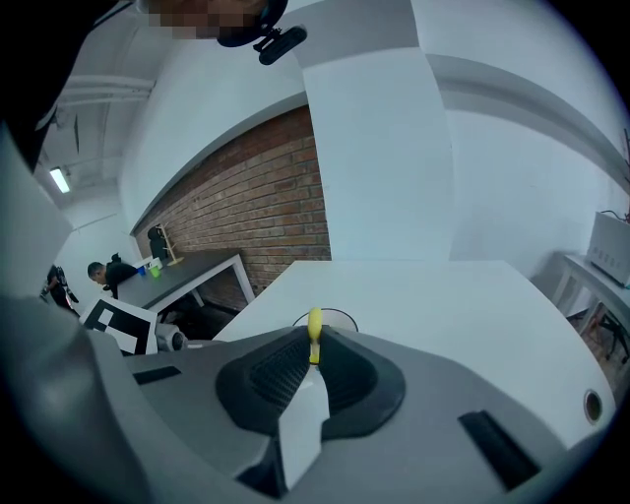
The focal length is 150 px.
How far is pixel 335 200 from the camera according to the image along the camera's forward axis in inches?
18.06

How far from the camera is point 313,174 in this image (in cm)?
62.0

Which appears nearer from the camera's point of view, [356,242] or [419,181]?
[419,181]

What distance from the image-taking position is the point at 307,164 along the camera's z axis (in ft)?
2.00

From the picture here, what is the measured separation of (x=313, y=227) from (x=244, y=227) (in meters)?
0.46

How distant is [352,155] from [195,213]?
1.26 meters

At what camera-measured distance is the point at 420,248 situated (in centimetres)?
40.9

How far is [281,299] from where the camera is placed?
373mm

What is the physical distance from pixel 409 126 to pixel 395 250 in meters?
0.37

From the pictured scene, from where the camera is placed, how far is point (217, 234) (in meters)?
0.99

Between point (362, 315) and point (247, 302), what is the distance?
1.09 meters

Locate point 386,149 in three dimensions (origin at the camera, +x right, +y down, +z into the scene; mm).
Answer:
(196, -293, 343)

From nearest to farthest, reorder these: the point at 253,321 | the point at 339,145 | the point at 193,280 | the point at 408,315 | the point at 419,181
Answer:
the point at 408,315, the point at 253,321, the point at 419,181, the point at 339,145, the point at 193,280

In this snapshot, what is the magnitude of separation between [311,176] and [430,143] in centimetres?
47.7

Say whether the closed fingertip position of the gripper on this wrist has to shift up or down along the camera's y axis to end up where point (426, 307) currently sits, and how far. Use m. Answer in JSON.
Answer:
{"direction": "down", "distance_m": 0.056}

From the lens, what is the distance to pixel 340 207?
1.513ft

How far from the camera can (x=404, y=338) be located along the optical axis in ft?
0.68

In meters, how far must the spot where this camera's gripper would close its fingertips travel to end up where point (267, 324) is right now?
0.24

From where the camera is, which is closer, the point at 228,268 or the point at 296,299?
the point at 296,299

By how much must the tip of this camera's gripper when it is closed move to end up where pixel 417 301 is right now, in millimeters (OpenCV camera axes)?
(222, 48, 166)

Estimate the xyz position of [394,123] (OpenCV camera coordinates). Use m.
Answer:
(0.215, -0.360, 0.304)

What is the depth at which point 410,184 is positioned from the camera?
356 mm

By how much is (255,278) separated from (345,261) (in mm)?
753

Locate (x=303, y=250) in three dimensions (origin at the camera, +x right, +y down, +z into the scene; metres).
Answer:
(-0.068, -0.018, 0.795)

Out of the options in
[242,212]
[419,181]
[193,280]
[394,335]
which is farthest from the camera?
[242,212]

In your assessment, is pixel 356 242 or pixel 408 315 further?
pixel 356 242

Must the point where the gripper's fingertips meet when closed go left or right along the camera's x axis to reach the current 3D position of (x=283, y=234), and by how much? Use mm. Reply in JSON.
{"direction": "left", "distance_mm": 175}
